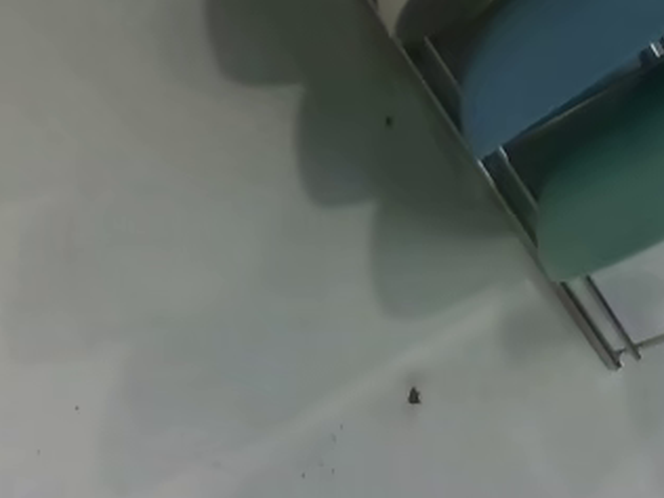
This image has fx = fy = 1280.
**Question:** The spot at (x=188, y=263) closer than the spot at (x=606, y=274)?
a. Yes b. No
**Answer:** a.

**Question:** depth of the spot at (x=385, y=173)
a. 34.4 centimetres b. 18.9 centimetres
**Answer:** a.

**Question:** In the actual world, the spot at (x=188, y=263) is how far from the spot at (x=440, y=457)?
a. 1.7 centimetres b. 8.3 centimetres c. 2.9 centimetres d. 4.9 centimetres
**Answer:** b.

**Question:** What's the z-distance of the spot at (x=253, y=122) from the camera?
a. 49.1 centimetres b. 32.8 centimetres c. 73.5 centimetres d. 110.0 centimetres
**Answer:** b.

**Question:** What's the depth of the spot at (x=524, y=433) in this frame?
a. 34.7 centimetres b. 19.9 centimetres c. 60.5 centimetres
**Answer:** a.

**Question:** Find the depth of the spot at (x=22, y=76).
a. 17.2 centimetres b. 30.1 centimetres c. 9.9 centimetres
**Answer:** b.

